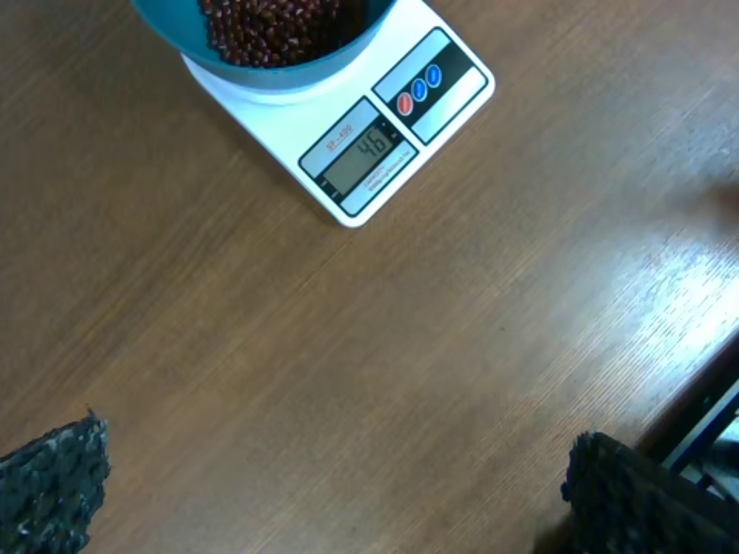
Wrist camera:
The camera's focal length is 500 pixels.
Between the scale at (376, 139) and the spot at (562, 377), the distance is 21.6 cm.
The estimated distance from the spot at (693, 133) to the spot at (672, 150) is 2.2 cm.
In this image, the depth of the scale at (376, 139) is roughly 35.0 cm.
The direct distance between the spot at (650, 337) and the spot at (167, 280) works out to 35.3 cm.
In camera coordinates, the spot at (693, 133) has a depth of 38.4 cm.
